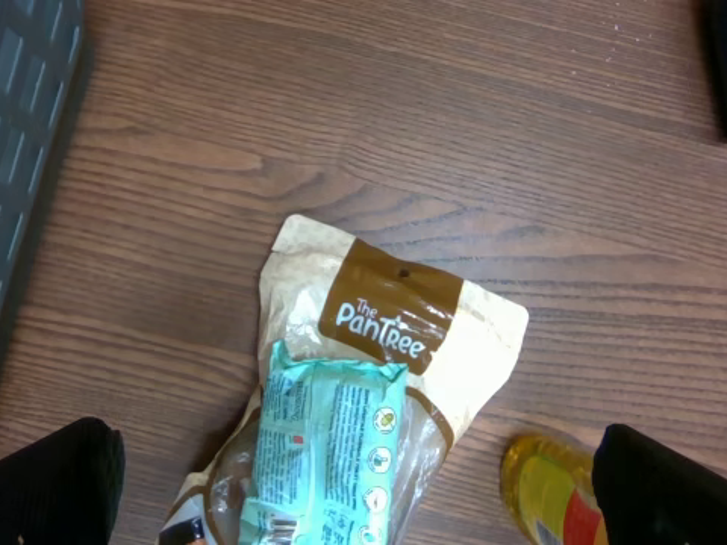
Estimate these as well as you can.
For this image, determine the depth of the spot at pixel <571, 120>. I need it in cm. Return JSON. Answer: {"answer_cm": 32.8}
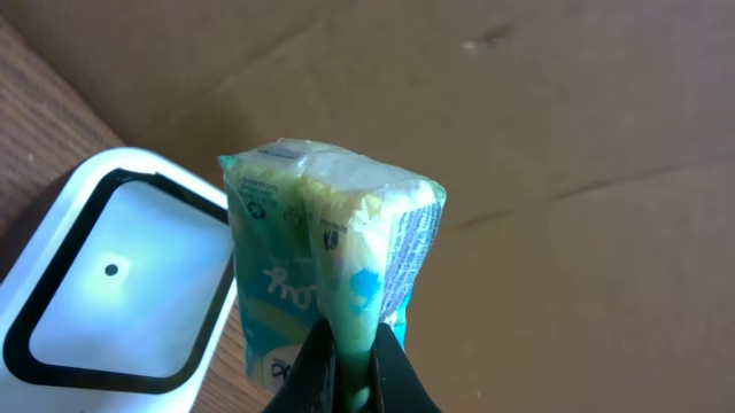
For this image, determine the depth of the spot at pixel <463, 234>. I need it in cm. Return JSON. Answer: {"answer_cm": 23.4}
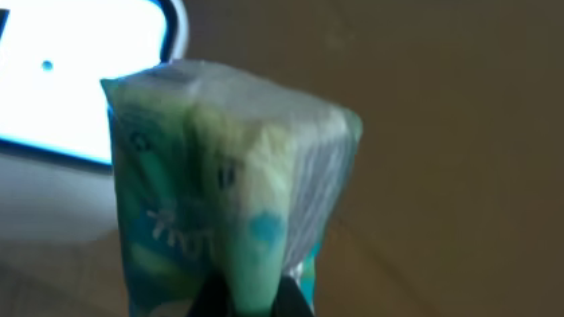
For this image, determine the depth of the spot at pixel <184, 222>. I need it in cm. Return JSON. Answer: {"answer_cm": 9.3}
